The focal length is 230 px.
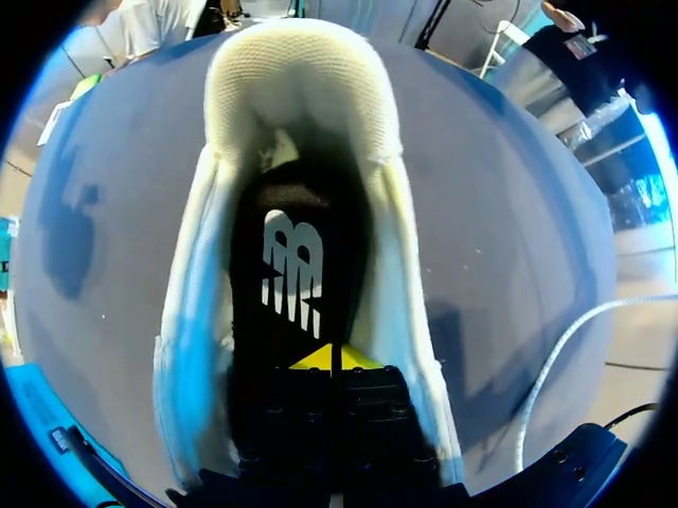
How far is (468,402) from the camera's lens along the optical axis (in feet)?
0.47

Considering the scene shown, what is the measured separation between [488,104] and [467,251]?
22.1 cm

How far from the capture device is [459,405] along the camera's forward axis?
0.14 m

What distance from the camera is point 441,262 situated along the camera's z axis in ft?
0.50

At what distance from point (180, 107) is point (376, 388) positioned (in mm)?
274

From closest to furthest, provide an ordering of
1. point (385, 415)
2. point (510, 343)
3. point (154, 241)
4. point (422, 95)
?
1. point (385, 415)
2. point (154, 241)
3. point (510, 343)
4. point (422, 95)

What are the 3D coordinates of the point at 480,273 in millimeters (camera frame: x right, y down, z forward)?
(116, 12, 156)

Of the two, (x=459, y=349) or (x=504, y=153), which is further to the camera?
(x=504, y=153)

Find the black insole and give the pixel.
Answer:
(290, 271)

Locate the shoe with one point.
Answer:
(287, 85)

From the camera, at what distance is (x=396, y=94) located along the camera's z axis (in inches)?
6.65

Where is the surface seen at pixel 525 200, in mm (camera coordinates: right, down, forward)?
(206, -64, 174)

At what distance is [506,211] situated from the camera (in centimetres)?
16.8

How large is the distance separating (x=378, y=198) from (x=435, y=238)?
0.365 feet

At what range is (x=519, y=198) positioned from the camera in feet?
0.57

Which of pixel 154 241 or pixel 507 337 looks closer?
pixel 154 241

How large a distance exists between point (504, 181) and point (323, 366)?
9.18 inches

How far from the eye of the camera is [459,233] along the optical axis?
157 millimetres

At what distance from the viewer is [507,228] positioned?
0.17m
